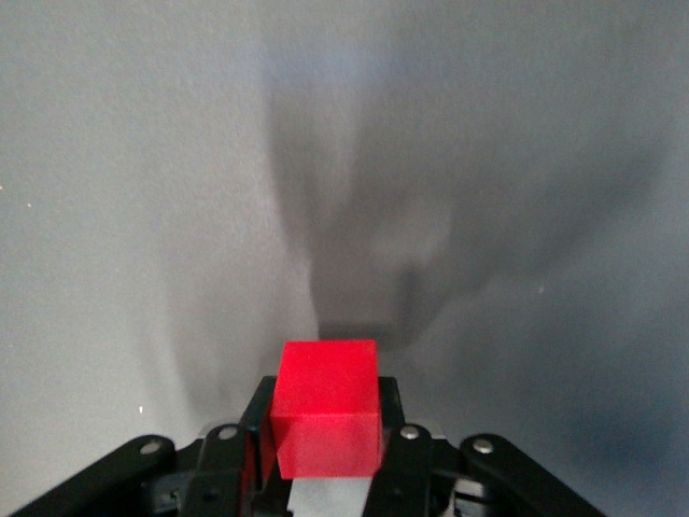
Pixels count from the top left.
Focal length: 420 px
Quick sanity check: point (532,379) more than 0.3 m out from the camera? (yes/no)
no

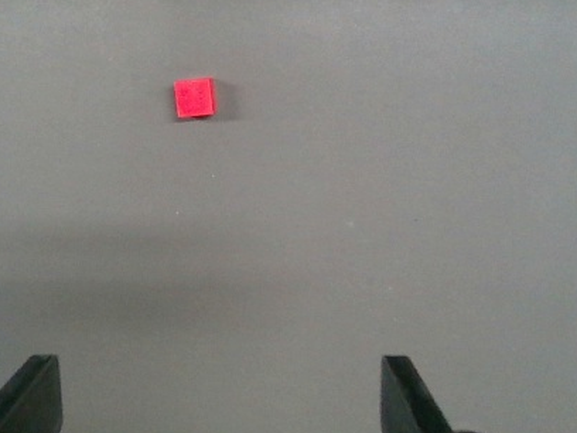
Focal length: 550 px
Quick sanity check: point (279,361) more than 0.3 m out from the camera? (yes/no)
yes

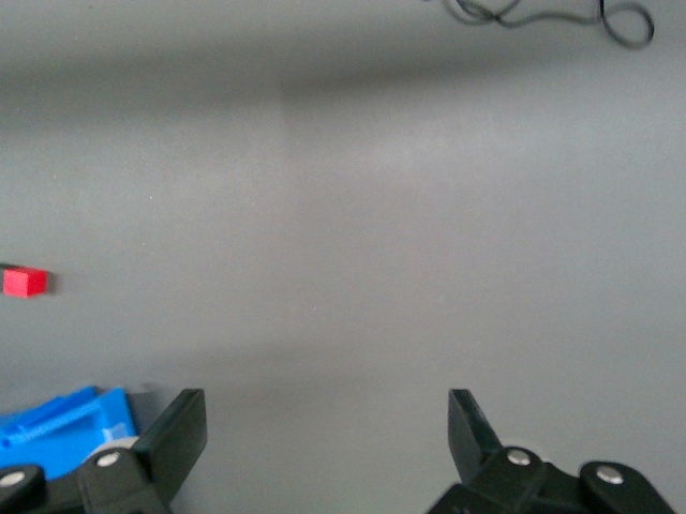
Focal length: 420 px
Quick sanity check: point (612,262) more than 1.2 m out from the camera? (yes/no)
no

